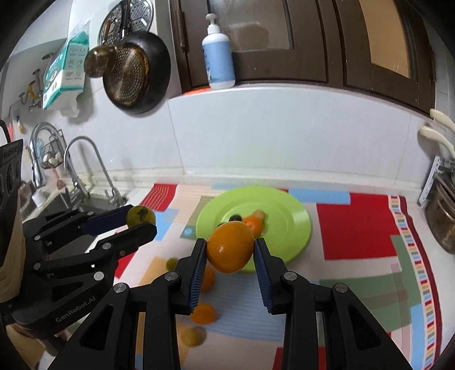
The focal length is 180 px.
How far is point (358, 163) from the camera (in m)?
0.321
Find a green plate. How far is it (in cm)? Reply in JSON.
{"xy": [287, 227], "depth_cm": 31.3}
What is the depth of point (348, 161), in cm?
32.8
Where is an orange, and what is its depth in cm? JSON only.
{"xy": [230, 246], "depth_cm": 10.5}
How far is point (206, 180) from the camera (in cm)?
44.0
